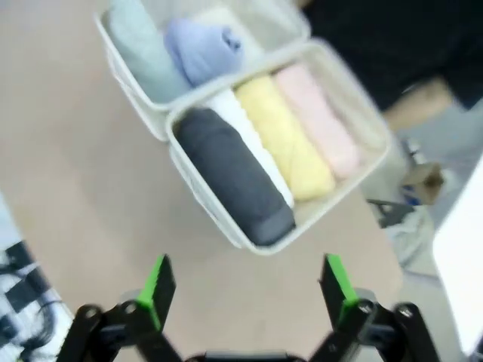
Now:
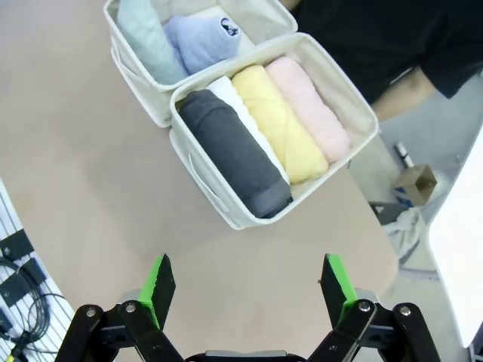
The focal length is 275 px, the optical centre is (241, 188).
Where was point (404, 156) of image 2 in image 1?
[413, 153]
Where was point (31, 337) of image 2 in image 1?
[38, 342]
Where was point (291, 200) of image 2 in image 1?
[295, 225]
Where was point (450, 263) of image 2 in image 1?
[455, 274]
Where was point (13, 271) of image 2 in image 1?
[19, 279]
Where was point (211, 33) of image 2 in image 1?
[213, 43]
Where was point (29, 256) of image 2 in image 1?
[35, 264]
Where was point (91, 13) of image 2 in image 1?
[87, 13]
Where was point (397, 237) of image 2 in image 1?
[402, 240]
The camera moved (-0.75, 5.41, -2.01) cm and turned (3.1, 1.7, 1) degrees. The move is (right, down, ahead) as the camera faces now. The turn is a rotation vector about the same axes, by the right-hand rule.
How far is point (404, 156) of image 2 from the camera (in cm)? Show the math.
Same point in image 1: (413, 153)
Lens distortion: too large to triangulate
Depth by eye ~ 175.5 cm
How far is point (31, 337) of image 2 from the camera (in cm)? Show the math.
Same point in image 1: (38, 342)
Lens distortion: too large to triangulate
Depth by eye ~ 44.6 cm
